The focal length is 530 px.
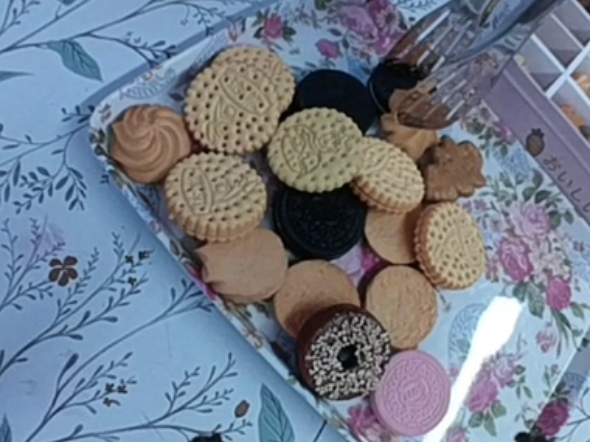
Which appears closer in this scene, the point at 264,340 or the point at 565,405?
the point at 264,340

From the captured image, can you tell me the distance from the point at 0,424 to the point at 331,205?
187mm

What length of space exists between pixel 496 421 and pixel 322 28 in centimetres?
25.7

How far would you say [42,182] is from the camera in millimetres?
238

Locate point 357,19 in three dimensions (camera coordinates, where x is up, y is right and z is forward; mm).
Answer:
(133, 39, 329)

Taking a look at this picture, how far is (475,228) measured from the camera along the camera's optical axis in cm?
28.6

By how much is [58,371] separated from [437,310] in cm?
18.8

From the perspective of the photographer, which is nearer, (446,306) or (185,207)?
(185,207)

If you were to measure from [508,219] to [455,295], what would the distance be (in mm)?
69

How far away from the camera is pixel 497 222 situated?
1.011 ft

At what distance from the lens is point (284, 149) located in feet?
0.848

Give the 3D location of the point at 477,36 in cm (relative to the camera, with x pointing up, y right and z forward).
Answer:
(8.4, 8.2, 22.0)

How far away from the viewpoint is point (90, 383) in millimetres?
217

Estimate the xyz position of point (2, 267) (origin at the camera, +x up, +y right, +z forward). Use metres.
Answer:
(-0.022, -0.136, 0.220)

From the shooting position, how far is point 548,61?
31.2 centimetres

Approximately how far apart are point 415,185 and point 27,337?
20.7 centimetres

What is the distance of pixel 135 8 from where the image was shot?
28.3 centimetres

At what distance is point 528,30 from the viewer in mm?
213

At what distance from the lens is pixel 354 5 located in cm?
33.1

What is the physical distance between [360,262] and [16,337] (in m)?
0.172

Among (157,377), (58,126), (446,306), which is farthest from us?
(446,306)

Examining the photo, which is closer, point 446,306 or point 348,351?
point 348,351

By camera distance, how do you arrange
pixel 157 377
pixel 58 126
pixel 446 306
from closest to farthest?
pixel 157 377
pixel 58 126
pixel 446 306
